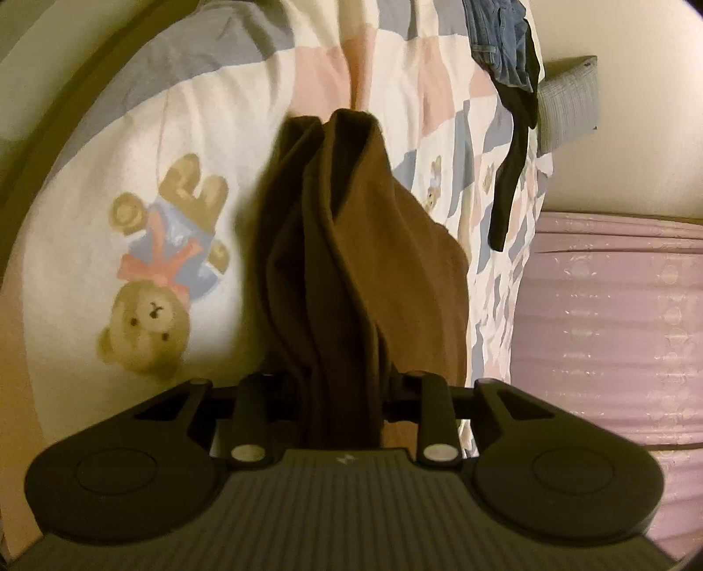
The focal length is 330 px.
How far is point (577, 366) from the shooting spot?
59.48 inches

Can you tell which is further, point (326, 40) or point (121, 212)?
point (326, 40)

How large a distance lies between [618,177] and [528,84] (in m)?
1.586

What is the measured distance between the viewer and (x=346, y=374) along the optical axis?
10.3cm

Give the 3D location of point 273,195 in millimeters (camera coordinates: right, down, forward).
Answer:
(-30, -35, 131)

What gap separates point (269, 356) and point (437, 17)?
499 millimetres

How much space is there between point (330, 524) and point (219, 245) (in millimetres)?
100

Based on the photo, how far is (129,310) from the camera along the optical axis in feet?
0.288

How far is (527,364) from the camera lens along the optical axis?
168.3 centimetres

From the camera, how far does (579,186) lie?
1.636 metres

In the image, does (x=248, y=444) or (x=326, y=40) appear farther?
(x=326, y=40)

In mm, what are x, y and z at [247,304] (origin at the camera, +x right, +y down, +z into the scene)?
(-38, 9, 124)

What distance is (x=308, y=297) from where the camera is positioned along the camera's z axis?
108mm

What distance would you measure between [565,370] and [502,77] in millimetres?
1698

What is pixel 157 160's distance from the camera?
0.095 metres

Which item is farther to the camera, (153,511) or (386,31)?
(386,31)

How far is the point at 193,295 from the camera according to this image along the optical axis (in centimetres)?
10.7

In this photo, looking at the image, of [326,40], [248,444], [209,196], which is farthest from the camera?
[326,40]

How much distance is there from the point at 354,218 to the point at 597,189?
2255 mm

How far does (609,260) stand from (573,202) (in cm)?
47.3

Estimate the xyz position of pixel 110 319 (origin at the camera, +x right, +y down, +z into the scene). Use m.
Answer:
(-0.074, 0.012, 0.083)

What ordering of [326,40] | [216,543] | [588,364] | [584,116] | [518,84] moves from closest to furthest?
[216,543] < [326,40] < [518,84] < [584,116] < [588,364]

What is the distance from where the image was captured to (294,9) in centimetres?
14.1
